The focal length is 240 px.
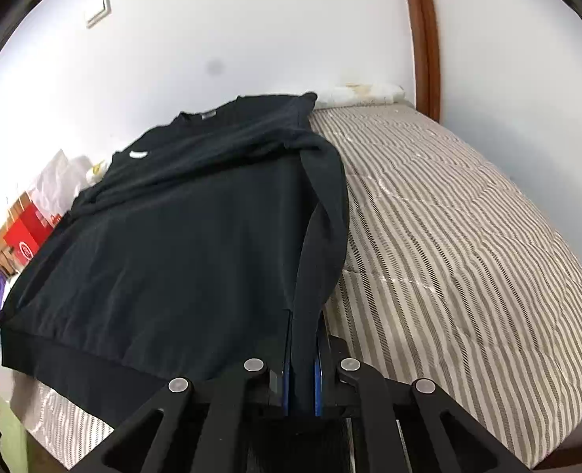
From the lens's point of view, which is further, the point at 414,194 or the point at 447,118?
the point at 447,118

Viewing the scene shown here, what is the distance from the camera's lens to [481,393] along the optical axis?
8.4cm

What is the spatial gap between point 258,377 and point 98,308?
183 mm

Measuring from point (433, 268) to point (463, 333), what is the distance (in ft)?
0.170

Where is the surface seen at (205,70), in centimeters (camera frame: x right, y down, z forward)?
(-23.0, -44.9, 51.4)

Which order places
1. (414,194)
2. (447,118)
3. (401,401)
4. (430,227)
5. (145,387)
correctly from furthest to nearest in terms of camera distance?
(447,118) > (414,194) > (430,227) > (145,387) > (401,401)

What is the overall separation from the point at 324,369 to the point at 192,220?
0.615 ft

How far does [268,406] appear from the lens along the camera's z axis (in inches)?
2.35

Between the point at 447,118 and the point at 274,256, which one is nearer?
the point at 274,256

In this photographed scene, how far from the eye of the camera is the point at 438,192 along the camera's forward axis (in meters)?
0.209

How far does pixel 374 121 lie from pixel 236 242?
13.46 inches

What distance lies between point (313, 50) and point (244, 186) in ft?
1.752

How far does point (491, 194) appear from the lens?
0.637 ft

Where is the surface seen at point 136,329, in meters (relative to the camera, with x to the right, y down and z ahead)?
(-0.115, 0.066, 0.144)

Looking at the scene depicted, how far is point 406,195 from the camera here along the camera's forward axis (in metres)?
0.214

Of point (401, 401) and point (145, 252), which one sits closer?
point (401, 401)

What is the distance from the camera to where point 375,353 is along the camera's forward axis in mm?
122

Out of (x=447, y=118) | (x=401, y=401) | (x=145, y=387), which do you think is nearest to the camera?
(x=401, y=401)

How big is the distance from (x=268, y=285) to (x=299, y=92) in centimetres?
59.8

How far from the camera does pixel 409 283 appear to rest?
5.82 inches

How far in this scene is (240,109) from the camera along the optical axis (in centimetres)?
48.9

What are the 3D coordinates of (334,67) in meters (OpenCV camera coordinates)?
(0.111, -0.465, 0.539)

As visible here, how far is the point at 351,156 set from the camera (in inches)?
11.28
